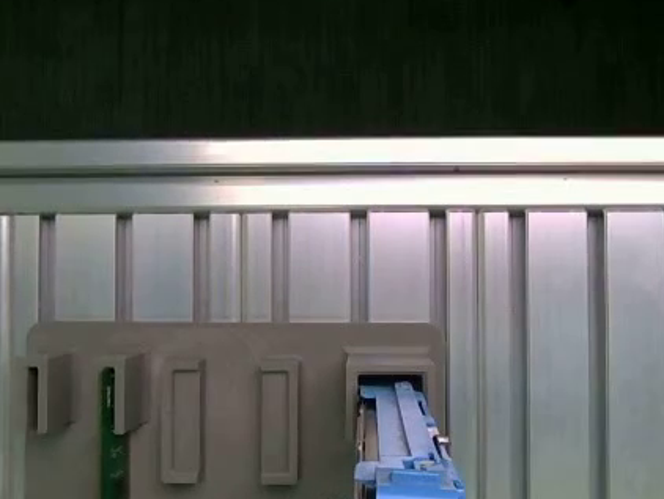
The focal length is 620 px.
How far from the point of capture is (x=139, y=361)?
301mm

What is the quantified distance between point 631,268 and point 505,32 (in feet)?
2.986

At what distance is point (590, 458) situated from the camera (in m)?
0.303

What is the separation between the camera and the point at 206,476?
0.993 ft

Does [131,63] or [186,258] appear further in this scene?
[131,63]

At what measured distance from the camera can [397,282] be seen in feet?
1.022

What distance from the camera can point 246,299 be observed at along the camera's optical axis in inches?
12.38

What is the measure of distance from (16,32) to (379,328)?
112.4 centimetres

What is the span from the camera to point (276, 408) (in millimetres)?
295

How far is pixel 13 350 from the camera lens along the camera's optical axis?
12.59 inches

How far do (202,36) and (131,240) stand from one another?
0.905m

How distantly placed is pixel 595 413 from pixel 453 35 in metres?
0.936

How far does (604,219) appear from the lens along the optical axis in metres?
0.307

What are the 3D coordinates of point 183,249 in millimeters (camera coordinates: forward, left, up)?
(317, 74, 0)

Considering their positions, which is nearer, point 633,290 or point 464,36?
point 633,290

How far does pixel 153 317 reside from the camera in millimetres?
316

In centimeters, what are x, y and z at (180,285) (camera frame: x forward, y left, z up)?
(31.7, 7.6, -1.8)

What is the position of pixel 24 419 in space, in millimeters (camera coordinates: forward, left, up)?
(289, 141, -78)

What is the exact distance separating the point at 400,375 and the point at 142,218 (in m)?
0.151

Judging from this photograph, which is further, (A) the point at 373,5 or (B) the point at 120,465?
(A) the point at 373,5

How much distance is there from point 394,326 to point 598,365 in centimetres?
10.6
